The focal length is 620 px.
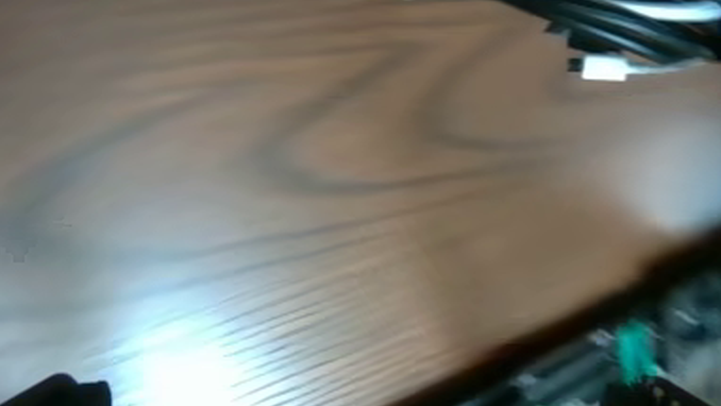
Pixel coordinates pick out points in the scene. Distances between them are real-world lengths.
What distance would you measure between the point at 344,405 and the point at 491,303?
113 mm

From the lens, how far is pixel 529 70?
1.215ft

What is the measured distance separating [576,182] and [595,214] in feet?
0.102

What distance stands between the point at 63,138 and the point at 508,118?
0.243 m

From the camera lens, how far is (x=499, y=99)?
36.2 centimetres

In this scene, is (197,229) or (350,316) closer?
(197,229)

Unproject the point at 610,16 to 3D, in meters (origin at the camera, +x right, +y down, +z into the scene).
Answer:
(0.072, -0.054, 0.175)

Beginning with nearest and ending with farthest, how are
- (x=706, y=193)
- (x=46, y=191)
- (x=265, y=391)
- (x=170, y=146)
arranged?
(x=46, y=191) → (x=170, y=146) → (x=265, y=391) → (x=706, y=193)

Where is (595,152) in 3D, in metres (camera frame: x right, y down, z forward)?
(0.157, -0.034, 0.410)

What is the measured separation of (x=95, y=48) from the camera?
254mm

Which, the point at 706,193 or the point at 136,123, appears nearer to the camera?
the point at 136,123

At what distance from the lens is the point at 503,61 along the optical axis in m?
0.359

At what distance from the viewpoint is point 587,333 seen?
413 mm

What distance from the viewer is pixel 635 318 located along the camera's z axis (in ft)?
1.402

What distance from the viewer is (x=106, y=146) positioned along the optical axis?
263mm

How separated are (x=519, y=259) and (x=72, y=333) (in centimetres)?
26.1

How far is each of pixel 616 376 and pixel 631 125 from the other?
6.92 inches

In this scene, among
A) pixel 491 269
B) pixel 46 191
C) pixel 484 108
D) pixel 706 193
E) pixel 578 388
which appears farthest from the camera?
pixel 706 193

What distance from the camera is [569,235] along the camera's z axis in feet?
1.351

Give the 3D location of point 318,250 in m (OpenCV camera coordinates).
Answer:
(-0.022, 0.025, 0.322)

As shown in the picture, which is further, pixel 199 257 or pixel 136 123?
pixel 199 257

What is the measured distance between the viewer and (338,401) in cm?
34.5

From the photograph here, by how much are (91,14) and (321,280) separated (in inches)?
6.57
